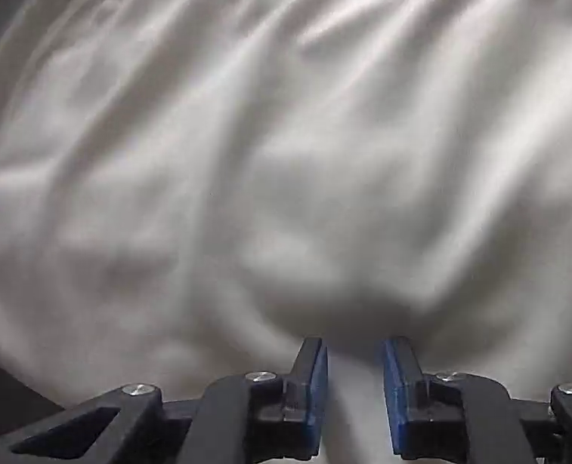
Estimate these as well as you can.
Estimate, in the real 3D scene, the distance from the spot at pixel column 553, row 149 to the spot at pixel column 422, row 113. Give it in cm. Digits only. 4.9
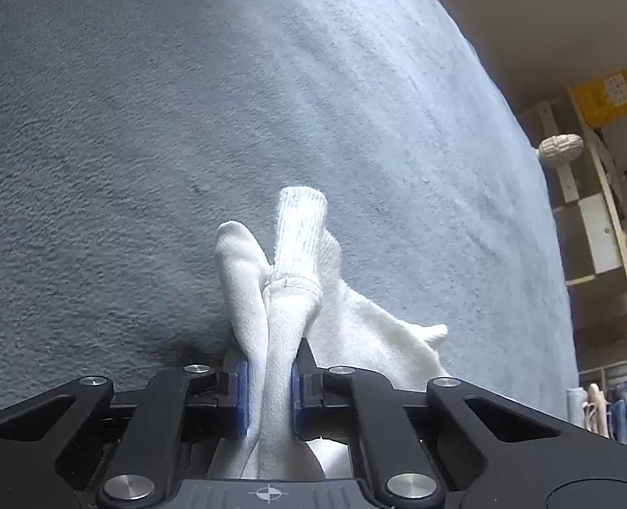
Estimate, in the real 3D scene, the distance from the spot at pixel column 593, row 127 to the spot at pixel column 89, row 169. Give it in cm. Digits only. 188.4
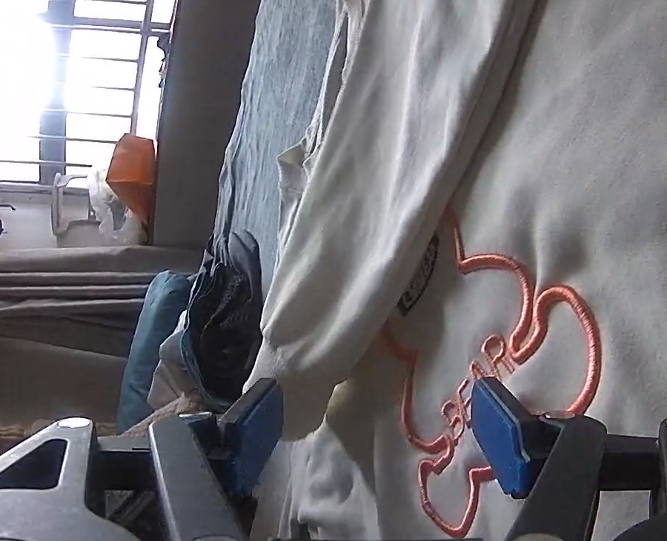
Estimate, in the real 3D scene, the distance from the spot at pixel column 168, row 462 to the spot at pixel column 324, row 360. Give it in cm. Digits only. 21.6
